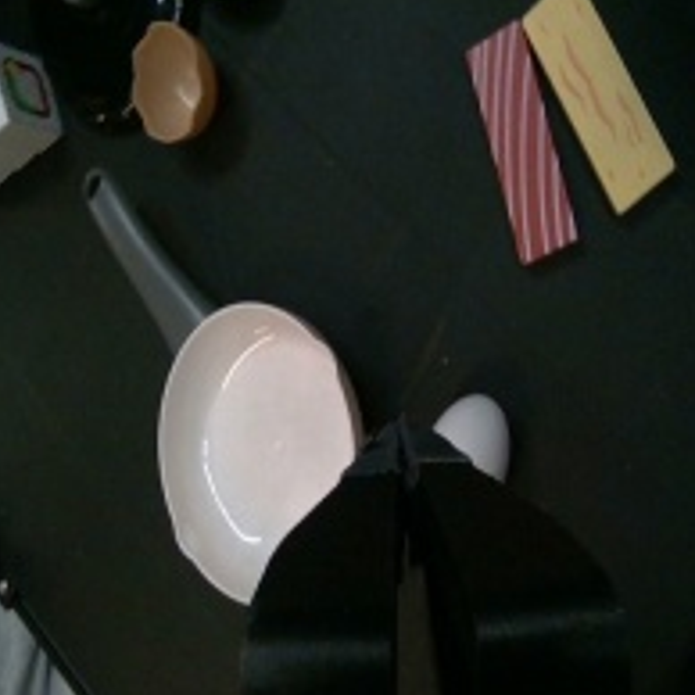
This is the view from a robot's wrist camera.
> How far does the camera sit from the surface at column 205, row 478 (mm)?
317 millimetres
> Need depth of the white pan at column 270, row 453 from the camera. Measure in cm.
30.6 centimetres
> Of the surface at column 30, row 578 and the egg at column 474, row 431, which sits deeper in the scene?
The surface at column 30, row 578
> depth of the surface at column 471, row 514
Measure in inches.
3.7 inches
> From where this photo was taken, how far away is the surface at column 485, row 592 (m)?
0.074 metres
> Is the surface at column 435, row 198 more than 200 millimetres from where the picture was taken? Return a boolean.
True
